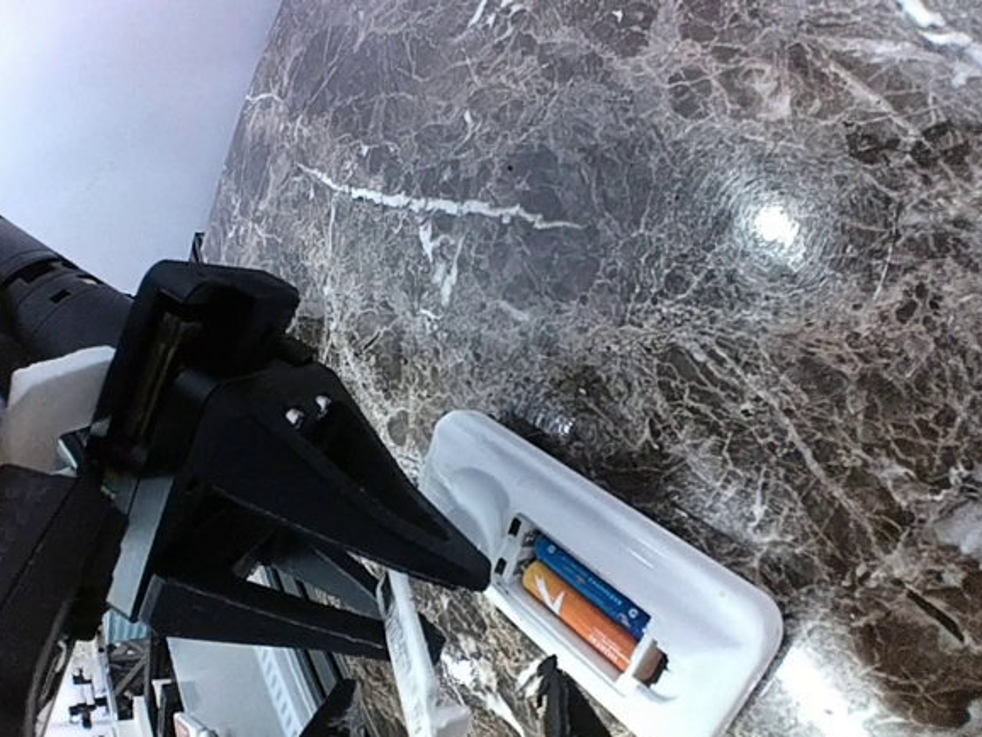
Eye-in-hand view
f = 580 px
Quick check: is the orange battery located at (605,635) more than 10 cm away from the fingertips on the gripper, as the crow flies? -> No
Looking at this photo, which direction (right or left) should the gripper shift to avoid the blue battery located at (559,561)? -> left
